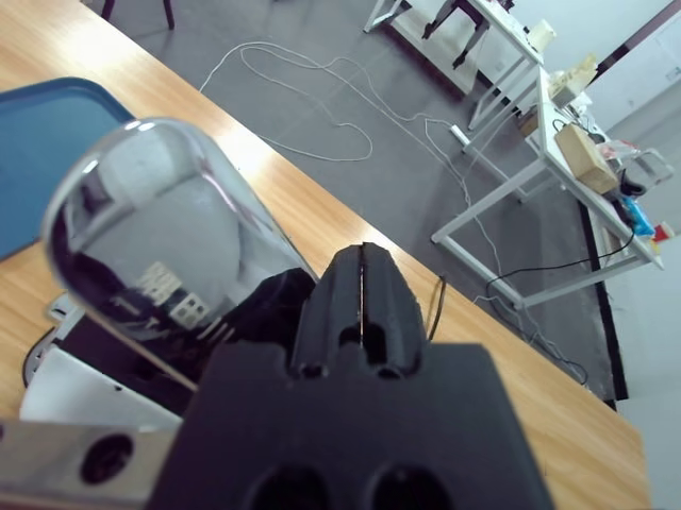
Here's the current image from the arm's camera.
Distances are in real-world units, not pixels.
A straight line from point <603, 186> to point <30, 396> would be 1.75 m long.
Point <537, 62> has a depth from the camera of 2.49 m.
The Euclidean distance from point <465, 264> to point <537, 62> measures 1.88 m.
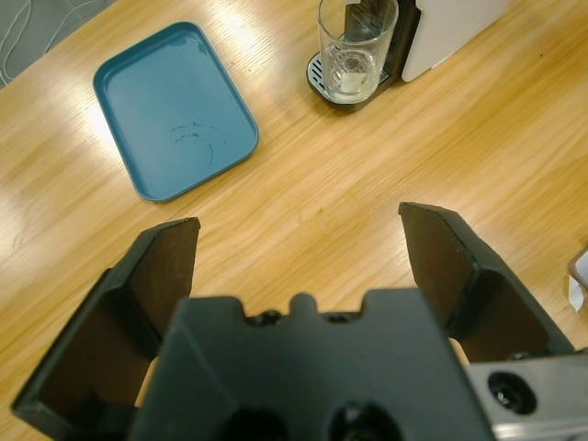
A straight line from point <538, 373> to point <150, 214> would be 0.38 m long.
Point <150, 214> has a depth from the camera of 0.34 m.
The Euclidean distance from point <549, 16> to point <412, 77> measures 0.22 m.
